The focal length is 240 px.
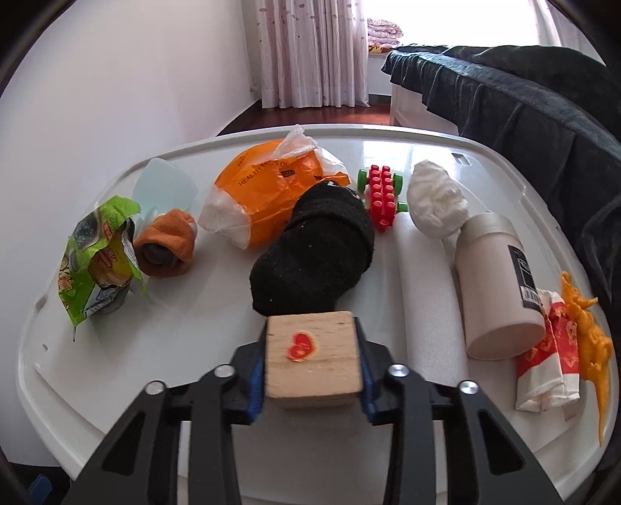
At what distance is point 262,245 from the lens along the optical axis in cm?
16.7

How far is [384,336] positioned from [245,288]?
0.088m

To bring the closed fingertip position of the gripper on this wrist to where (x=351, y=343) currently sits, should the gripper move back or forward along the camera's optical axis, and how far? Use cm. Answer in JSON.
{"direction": "back", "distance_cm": 4.1}

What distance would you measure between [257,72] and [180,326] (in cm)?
195.5

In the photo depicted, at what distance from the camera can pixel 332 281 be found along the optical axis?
0.116 m

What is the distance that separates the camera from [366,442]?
88 mm

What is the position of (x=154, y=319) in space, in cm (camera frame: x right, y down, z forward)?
(-10.8, 3.4, 13.5)

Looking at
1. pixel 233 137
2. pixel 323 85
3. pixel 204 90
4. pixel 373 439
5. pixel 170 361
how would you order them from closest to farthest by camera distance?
pixel 373 439 < pixel 170 361 < pixel 233 137 < pixel 204 90 < pixel 323 85

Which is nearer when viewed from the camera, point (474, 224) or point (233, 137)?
point (474, 224)

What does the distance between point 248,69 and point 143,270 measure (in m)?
1.883

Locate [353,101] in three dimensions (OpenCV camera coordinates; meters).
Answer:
(0.297, -1.246, 1.436)

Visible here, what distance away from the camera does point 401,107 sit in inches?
35.40

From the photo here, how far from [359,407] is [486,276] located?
9.1cm

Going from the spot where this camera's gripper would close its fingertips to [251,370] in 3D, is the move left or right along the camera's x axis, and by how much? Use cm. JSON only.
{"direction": "left", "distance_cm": 2.3}

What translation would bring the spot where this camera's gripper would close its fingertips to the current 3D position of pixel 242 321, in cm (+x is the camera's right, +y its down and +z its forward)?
(-4.2, -0.7, 0.3)

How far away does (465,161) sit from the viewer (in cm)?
23.7

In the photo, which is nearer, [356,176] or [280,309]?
[280,309]

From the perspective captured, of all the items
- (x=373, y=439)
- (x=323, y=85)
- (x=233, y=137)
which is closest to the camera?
(x=373, y=439)

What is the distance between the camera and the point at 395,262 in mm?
152

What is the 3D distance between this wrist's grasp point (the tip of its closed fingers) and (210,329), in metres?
0.062

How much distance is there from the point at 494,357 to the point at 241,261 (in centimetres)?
17.1

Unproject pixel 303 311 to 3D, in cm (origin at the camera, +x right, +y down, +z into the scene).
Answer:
(-0.5, 2.0, 11.4)

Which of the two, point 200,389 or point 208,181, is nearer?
point 200,389

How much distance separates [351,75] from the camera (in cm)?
125.1

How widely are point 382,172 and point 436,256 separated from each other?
0.094 metres

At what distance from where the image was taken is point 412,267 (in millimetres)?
131

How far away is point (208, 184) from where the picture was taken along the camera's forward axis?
0.755 ft
